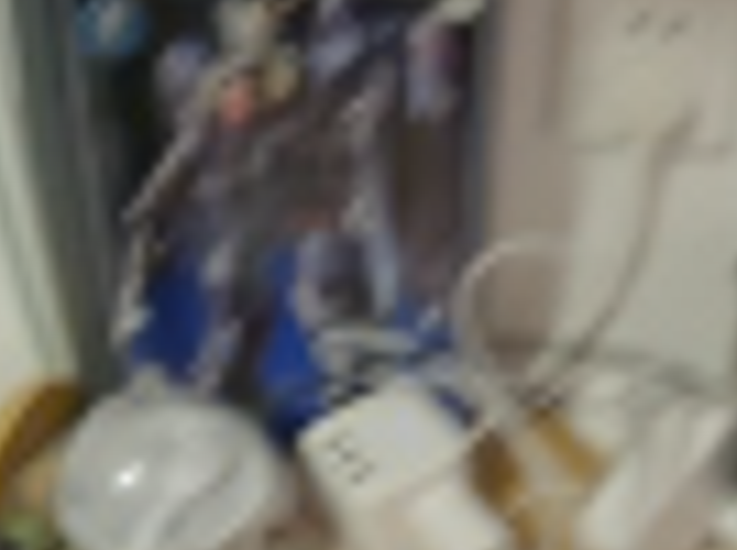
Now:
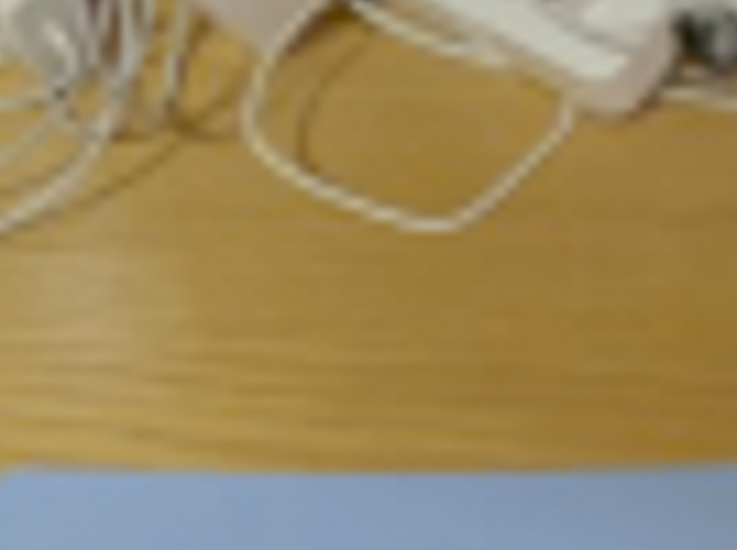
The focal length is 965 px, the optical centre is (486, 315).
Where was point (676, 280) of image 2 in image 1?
out of view
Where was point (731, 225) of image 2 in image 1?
out of view
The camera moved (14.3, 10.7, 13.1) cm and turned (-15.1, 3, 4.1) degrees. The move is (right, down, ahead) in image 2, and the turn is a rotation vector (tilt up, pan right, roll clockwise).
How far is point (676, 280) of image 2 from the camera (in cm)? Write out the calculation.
Match in image 1: out of view, so can't triangulate
Depth by eye ≈ 28.9 cm
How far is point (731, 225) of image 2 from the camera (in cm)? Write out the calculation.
Match in image 1: out of view, so can't triangulate
Depth by eye ≈ 30.5 cm
